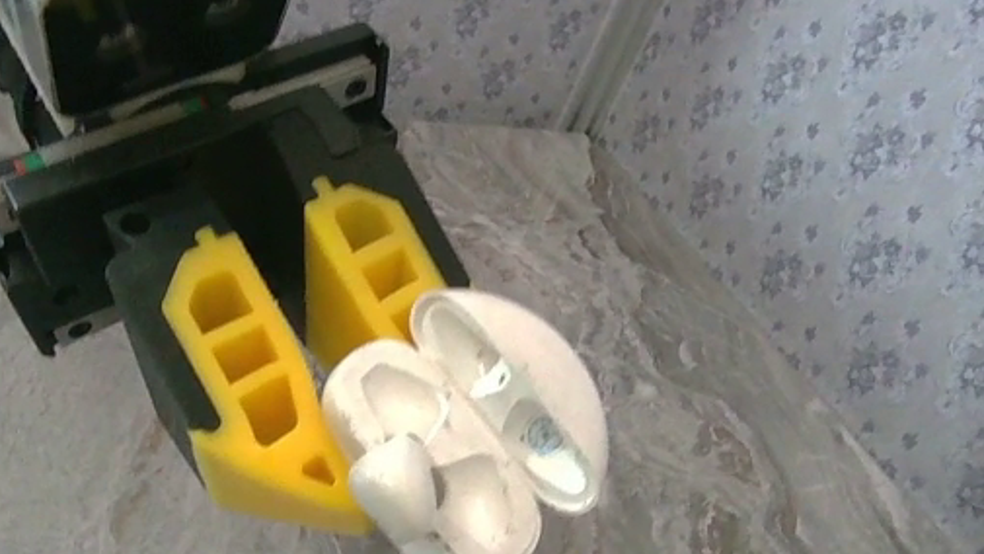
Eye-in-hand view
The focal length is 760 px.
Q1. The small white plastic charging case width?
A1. 1.8 inches

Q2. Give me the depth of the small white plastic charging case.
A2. 5.3 inches

